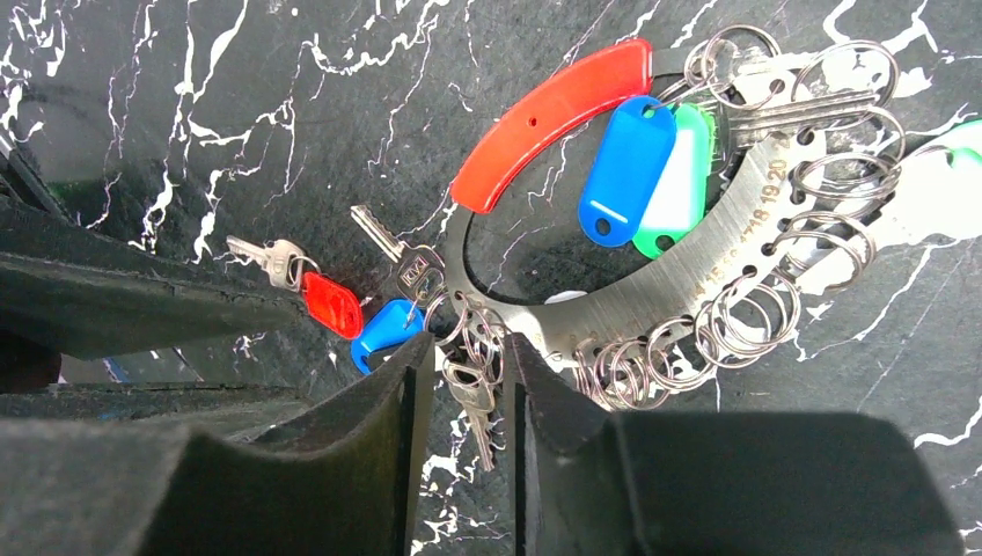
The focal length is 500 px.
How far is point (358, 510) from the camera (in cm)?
6.4
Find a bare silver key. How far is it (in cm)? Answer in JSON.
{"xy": [469, 405], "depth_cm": 21.4}
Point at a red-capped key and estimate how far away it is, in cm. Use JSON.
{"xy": [330, 305], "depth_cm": 22.1}
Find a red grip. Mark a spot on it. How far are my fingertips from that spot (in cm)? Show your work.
Where the fingertips would meet: at (465, 342), depth ≈ 14.9 cm
Red grip: at (550, 111), depth ≈ 16.3 cm
Forward = object depth − fingertip depth = 16.3 − 14.9 = 1.4 cm
Right of the fingertips ≈ 2.7 cm
Down from the fingertips ≈ -7.3 cm
Straight-line distance = √(forward² + right² + down²) = √(1.4² + 2.7² + (-7.3)²) = 7.9 cm
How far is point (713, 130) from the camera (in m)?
0.147
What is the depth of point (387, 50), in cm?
18.9
